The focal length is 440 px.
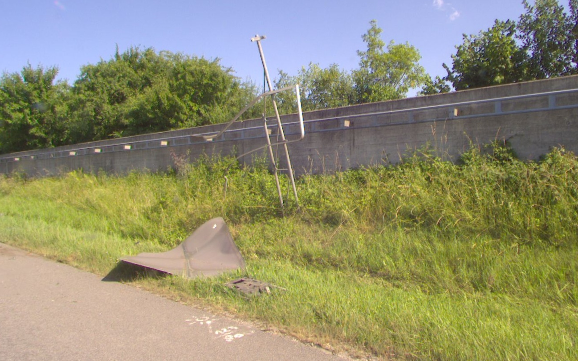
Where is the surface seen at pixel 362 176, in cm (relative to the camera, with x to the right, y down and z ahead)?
(155, -7, 905)

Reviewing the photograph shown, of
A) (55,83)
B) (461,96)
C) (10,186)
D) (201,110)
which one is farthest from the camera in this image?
(55,83)

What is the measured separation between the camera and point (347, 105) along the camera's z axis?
11.3m

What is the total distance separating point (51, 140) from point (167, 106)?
1209cm

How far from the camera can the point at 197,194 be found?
1175 centimetres

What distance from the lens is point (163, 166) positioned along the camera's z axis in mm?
15288

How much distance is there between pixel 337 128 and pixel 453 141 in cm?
279

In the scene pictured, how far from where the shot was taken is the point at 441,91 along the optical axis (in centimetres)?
996

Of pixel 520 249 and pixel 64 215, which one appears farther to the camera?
pixel 64 215

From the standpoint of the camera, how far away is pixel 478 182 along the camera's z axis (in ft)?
22.9

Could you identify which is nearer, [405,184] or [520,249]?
[520,249]

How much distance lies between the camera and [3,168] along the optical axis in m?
27.7

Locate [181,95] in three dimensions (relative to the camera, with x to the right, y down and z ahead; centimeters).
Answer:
(-402, -309, 1662)

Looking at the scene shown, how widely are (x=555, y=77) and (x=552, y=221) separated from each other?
359cm

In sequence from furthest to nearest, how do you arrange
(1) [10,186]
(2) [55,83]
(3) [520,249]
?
(2) [55,83], (1) [10,186], (3) [520,249]

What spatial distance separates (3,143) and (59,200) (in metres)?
19.1

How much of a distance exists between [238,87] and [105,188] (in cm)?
619

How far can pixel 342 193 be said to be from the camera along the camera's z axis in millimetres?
8521

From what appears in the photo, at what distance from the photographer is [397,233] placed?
23.8 ft

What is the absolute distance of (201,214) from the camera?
423 inches

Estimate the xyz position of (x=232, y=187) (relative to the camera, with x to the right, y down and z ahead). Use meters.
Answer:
(-1.35, 0.15, 10.65)

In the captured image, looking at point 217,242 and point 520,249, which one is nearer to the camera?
point 520,249

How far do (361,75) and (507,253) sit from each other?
7.53m
